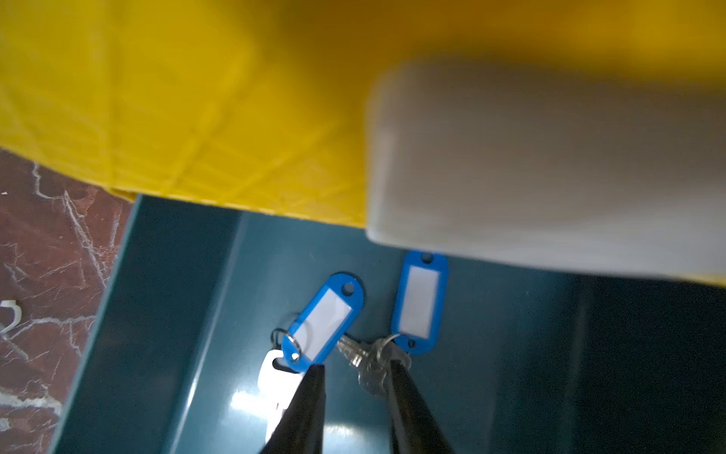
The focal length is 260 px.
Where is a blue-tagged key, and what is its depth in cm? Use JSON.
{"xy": [318, 327], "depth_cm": 12.7}
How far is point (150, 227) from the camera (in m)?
0.09
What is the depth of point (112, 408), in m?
0.09
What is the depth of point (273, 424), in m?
0.12
